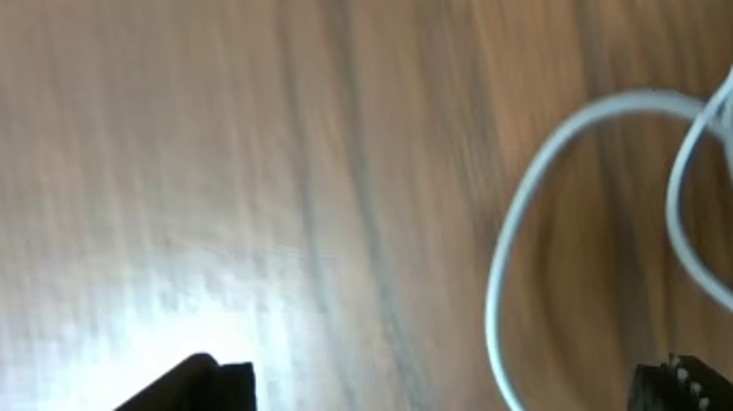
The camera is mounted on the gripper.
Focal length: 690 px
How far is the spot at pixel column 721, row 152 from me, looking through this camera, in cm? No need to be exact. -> Looks like 18 cm.
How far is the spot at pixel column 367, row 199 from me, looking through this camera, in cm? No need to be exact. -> Looks like 20 cm.
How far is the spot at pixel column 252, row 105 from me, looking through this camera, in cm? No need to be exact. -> Looks like 20 cm.
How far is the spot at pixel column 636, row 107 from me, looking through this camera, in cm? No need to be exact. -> Looks like 19 cm.
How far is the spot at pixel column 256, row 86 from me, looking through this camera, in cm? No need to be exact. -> Looks like 20 cm.
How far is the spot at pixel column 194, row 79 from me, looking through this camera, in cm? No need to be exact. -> Looks like 21 cm.
